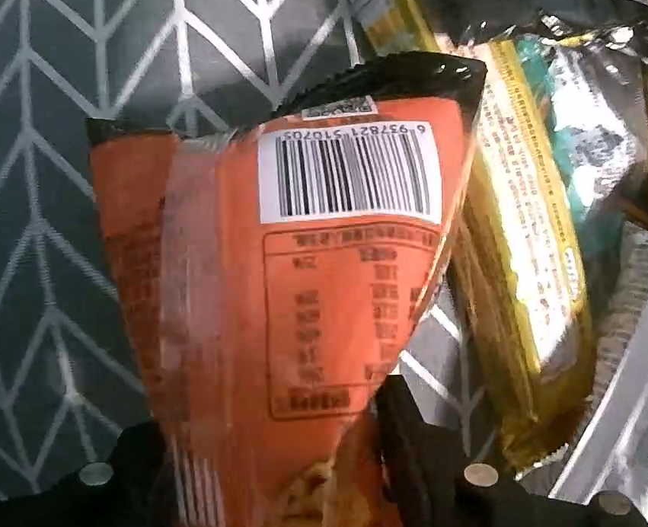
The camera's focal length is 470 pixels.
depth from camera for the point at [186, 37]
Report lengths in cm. 11.5 centimeters
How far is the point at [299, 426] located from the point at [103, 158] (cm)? 7.0 centimeters
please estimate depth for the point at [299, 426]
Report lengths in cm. 7.9 centimeters
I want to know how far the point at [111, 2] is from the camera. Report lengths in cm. 10.8 centimeters
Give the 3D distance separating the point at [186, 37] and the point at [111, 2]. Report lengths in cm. 2.6 centimeters
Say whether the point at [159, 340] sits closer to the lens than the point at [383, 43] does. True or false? True
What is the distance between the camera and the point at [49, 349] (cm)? 11.4 centimeters
